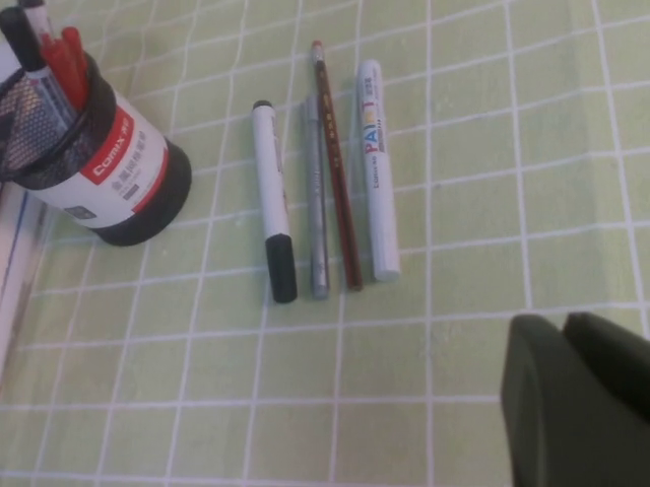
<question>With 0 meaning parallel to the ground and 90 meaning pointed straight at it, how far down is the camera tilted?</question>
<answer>55°.</answer>
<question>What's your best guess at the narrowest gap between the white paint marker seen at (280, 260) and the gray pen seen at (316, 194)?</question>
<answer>0.01 m.</answer>
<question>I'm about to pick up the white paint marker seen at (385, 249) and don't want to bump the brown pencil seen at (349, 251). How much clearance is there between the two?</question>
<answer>0.01 m.</answer>
